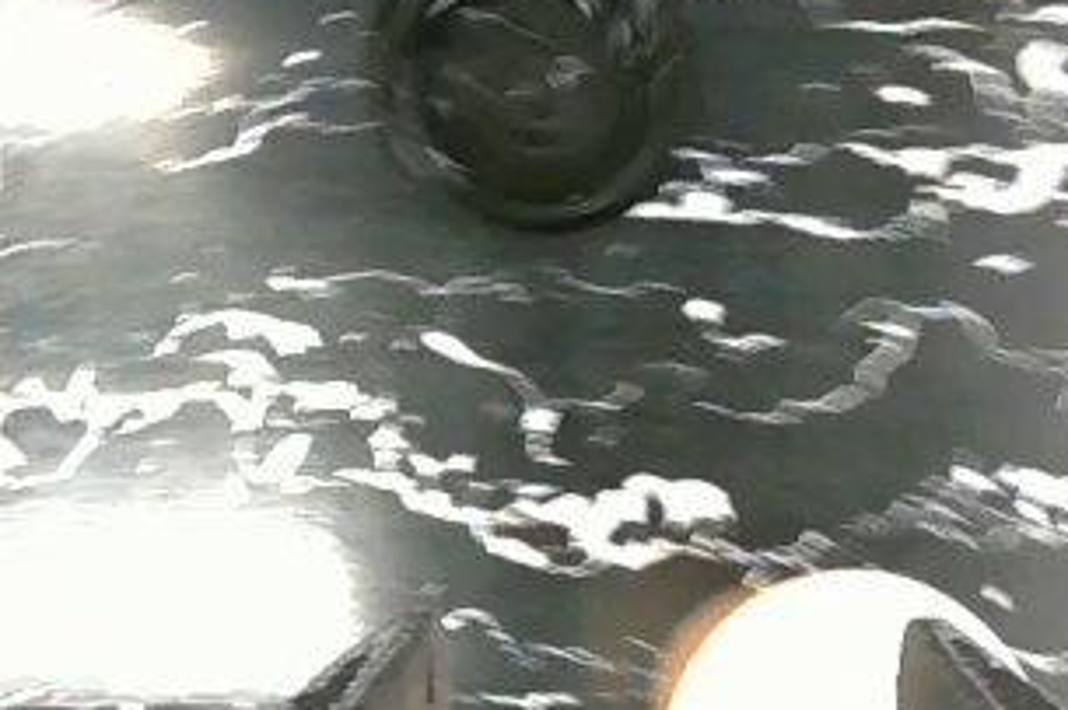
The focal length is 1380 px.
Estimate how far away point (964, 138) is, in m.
0.420
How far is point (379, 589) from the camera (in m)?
0.387
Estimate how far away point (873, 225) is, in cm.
41.4
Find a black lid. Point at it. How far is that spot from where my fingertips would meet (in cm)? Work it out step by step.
Where the fingertips would meet: at (669, 644), depth: about 14.9 cm
Black lid: at (537, 75), depth: about 39.3 cm
Ahead = object depth - fingertip depth = 39.3 - 14.9 = 24.4 cm
Right of the fingertips: about -4.1 cm
Down from the fingertips: about -13.2 cm
Total distance = sqrt(ahead^2 + right^2 + down^2) = sqrt(24.4^2 + (-4.1)^2 + (-13.2)^2) = 28.0 cm
